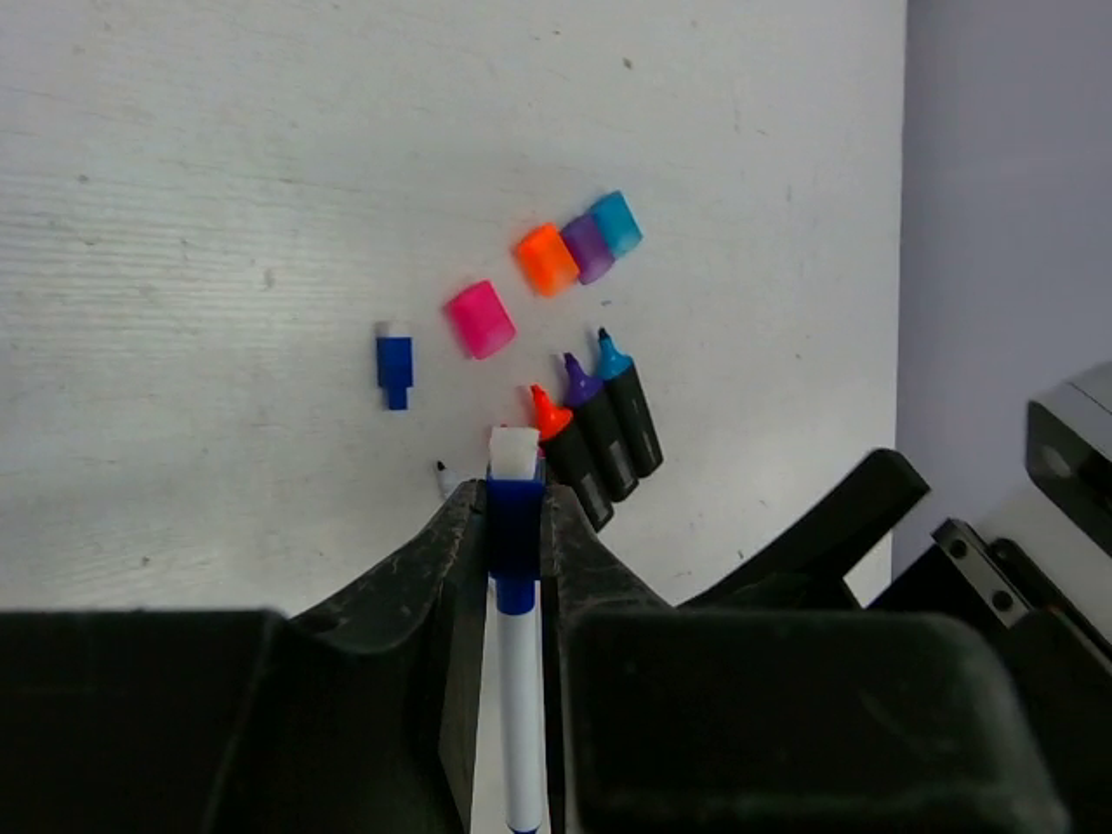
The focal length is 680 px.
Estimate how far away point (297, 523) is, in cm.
29.2
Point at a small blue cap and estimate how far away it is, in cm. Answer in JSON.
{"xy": [395, 362], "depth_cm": 30.4}
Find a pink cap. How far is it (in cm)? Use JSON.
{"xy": [480, 320], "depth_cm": 33.0}
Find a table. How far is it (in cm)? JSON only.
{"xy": [209, 191], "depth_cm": 25.9}
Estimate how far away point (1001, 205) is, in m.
0.63
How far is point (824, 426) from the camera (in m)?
0.59
